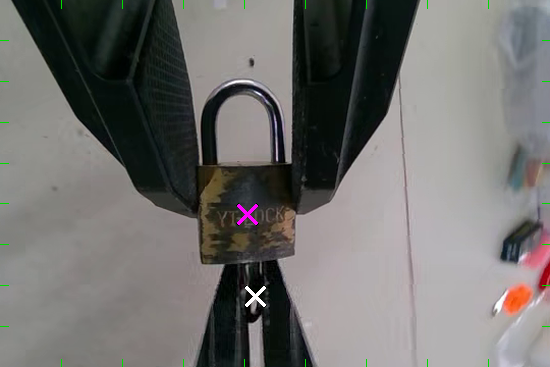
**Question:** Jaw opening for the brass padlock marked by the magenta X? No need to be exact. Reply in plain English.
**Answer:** It's about 23 mm across.

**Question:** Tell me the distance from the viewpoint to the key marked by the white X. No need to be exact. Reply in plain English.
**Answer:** Roughly 106 mm.

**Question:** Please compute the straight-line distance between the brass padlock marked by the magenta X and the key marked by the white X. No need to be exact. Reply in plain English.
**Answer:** Somewhere around 24 mm.

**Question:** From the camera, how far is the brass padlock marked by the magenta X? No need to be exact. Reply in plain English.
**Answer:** It's about 94 mm away.

